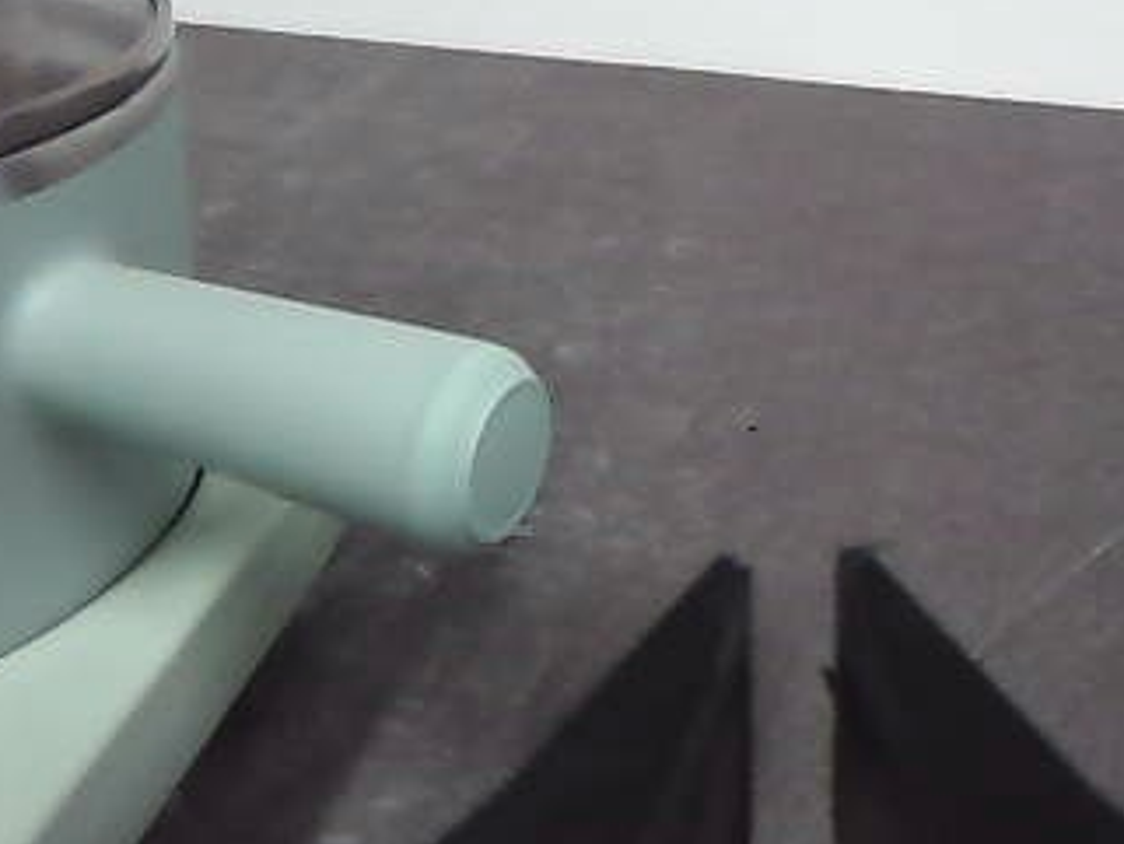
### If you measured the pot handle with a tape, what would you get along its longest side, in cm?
8.6 cm

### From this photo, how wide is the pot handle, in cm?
2.8 cm

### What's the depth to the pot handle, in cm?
22.5 cm

